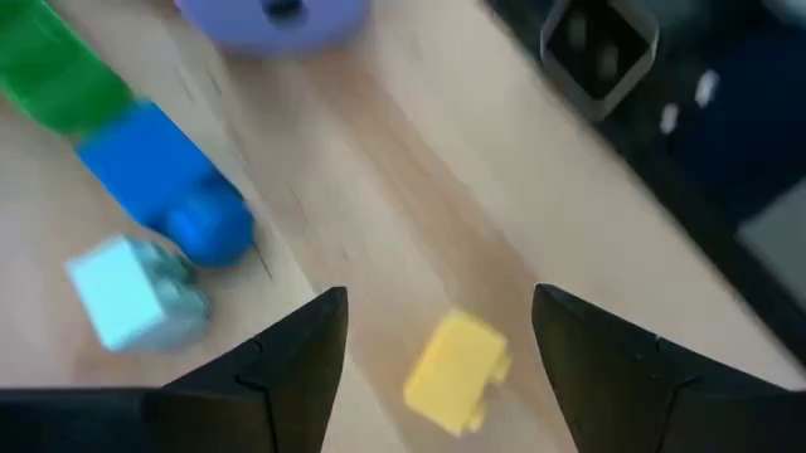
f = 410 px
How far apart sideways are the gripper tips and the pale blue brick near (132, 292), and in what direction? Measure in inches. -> Close to 3.7 in to the left.
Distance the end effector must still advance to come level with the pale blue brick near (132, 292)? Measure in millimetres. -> 14 mm from the fingertips.
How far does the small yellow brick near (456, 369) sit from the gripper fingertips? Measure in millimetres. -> My estimate: 25 mm.
